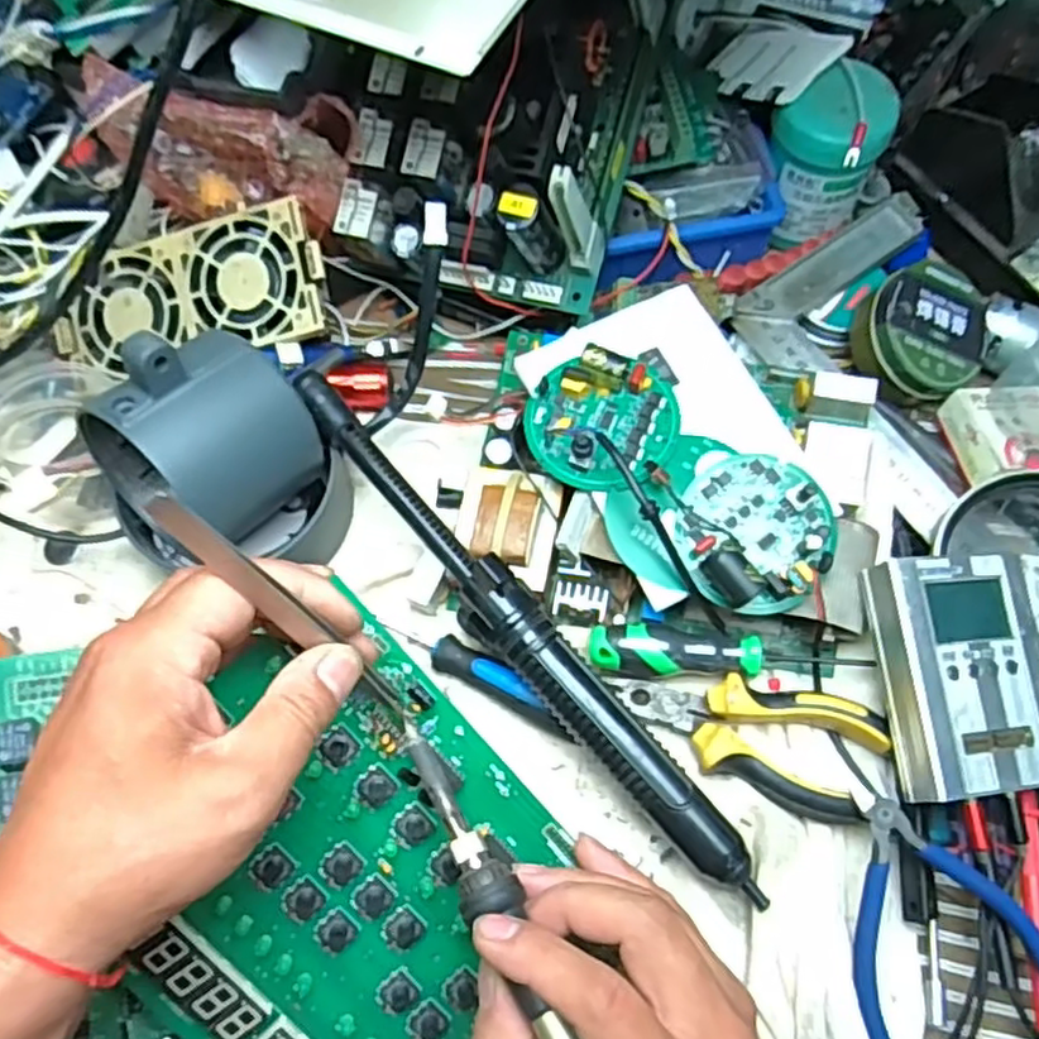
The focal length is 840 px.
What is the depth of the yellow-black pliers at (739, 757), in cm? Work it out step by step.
Edges: (611, 677), (878, 756)
True span across the view ≈ 12.3 cm
Apparent span = sqrt((878 - 611)^2 + (756 - 677)^2) = 278 px
Depth = focal length * true span / apparent span = 840 * 12.3 / 278 = 37.2 cm
